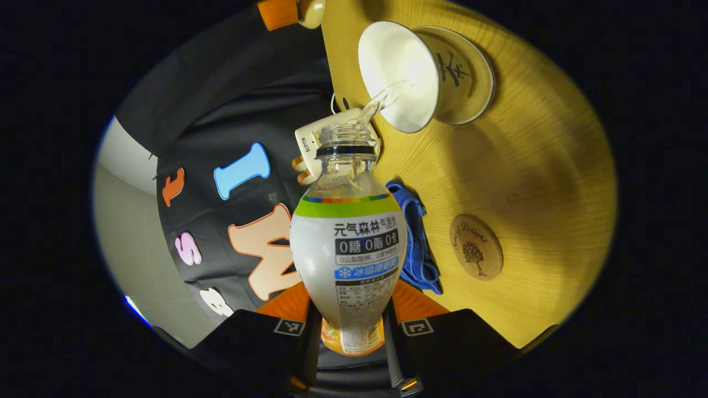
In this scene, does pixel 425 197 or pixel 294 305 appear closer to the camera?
pixel 294 305

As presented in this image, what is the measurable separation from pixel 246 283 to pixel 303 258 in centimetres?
85.5

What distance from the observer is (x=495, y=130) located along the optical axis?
10.0 cm

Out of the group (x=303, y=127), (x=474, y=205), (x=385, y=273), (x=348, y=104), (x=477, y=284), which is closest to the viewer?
(x=385, y=273)

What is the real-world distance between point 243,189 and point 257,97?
512 millimetres

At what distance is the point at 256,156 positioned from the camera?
636 mm

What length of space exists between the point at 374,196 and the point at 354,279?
45mm

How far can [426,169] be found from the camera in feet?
0.867

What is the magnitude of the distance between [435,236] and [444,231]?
0.052 meters

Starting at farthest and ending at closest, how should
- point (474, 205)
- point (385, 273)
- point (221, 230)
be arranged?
point (221, 230) > point (474, 205) > point (385, 273)

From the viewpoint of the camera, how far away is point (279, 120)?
0.628m

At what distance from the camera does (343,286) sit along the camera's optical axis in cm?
7.4

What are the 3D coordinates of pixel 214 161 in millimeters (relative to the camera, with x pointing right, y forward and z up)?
(-658, 616, 218)

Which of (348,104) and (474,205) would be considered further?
(348,104)

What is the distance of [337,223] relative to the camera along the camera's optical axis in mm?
73

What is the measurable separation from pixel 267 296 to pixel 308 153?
776 mm

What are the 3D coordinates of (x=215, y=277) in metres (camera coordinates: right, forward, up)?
(-0.730, 0.628, -0.440)

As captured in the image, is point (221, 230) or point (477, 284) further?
point (221, 230)

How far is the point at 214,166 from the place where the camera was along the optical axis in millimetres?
618

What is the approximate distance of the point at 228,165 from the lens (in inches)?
24.64

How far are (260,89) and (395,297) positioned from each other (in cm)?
101.6

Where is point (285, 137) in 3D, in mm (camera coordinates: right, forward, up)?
(-284, 636, 299)

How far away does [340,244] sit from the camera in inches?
2.79
